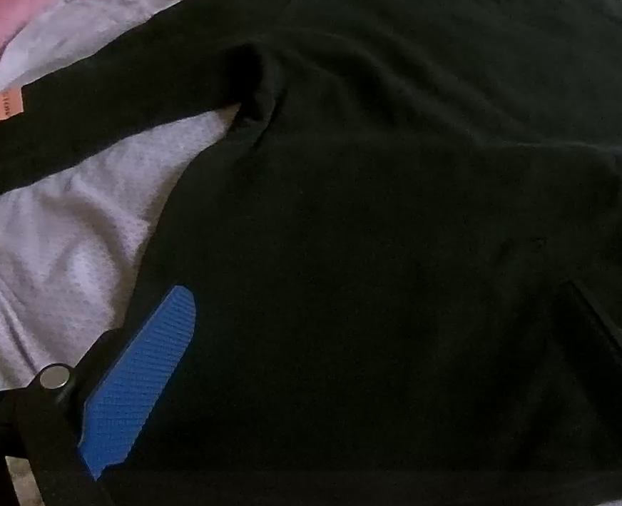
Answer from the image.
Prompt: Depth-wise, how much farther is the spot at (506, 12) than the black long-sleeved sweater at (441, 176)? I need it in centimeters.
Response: 8.6 cm.

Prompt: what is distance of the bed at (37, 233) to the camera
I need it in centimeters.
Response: The bed at (37, 233) sits about 23.2 cm away.

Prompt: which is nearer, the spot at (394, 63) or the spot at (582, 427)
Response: The spot at (582, 427).

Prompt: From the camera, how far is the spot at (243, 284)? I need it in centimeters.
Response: Looks like 19.4 cm.

